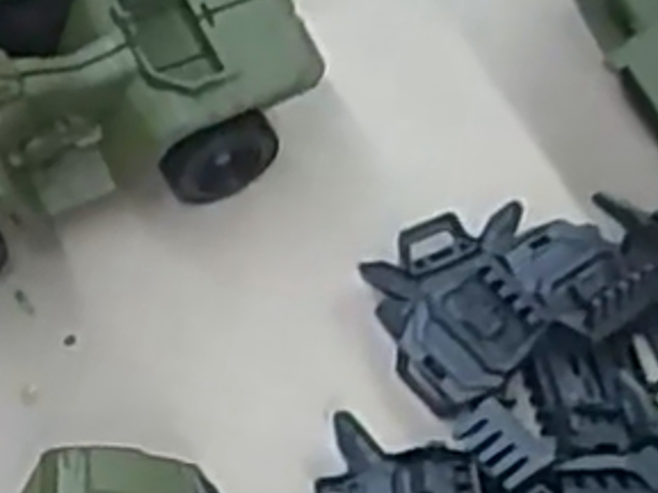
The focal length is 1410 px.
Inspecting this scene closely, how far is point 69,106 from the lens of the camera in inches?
20.28

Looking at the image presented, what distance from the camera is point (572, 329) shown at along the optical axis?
51.8 centimetres

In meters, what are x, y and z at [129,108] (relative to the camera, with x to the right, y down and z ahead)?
(-0.073, -0.050, 0.512)

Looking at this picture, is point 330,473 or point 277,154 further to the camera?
point 277,154

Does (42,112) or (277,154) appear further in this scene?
(277,154)

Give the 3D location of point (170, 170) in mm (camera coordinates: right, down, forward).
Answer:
(-61, -29, 543)

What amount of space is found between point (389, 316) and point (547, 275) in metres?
0.060

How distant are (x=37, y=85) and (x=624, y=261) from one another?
0.226 m

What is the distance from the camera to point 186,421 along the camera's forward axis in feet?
1.700

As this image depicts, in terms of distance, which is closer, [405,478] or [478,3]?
[405,478]

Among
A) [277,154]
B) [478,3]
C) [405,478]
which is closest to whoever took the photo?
[405,478]

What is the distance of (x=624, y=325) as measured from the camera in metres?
0.543

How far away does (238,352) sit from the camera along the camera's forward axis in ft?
1.755

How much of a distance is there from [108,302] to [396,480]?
130 millimetres

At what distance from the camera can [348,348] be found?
53.5cm

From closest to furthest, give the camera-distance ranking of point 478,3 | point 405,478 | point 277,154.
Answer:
point 405,478
point 277,154
point 478,3

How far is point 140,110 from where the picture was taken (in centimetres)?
51.1

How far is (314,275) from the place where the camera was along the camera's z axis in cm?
55.1

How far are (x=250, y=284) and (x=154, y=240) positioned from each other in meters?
0.042

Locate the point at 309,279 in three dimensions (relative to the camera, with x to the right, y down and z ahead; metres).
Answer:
(-0.008, 0.013, 0.551)

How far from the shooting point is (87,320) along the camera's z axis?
535 mm

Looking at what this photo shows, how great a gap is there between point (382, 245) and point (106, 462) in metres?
0.162

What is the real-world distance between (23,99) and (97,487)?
5.81 inches
